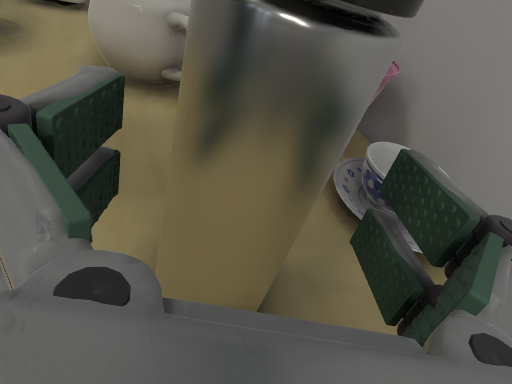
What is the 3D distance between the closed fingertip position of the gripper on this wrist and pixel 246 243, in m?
0.033

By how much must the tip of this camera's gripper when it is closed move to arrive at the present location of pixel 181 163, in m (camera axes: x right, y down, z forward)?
(-0.031, -0.005, 0.004)

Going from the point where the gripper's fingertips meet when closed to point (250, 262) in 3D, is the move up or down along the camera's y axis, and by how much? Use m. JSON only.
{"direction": "down", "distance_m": 0.041}

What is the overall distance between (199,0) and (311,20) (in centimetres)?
3.7

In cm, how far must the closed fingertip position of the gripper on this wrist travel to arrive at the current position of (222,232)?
3.0

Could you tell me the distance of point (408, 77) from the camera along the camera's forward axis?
0.456m

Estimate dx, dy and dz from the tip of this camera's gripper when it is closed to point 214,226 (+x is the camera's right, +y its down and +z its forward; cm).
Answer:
(-1.7, 2.2, 0.8)

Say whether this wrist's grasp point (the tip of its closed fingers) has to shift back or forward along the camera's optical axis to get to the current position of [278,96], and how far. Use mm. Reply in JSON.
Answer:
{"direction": "back", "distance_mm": 31}

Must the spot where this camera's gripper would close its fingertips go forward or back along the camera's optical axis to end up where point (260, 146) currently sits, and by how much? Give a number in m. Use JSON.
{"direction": "back", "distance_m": 0.020}

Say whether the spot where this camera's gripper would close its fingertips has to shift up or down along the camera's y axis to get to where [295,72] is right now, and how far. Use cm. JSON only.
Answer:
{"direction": "up", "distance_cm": 2.7}

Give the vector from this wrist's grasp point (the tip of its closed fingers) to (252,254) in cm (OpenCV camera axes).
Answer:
(-0.1, 3.6, 1.9)

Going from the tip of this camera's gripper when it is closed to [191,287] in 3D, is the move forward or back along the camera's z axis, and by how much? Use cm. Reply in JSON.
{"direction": "forward", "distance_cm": 4.0}

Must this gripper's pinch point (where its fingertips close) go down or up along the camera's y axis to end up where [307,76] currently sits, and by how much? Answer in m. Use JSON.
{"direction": "up", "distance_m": 0.027}

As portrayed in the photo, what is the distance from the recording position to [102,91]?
9.6cm

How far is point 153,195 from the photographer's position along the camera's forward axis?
0.290 meters

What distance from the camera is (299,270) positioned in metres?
0.272

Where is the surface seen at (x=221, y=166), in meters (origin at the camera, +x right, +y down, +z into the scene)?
(-0.013, -0.009, 0.118)

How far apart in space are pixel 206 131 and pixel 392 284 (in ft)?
0.282

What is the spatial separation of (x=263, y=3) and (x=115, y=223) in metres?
0.219

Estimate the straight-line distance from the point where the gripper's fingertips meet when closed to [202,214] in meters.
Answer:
0.029
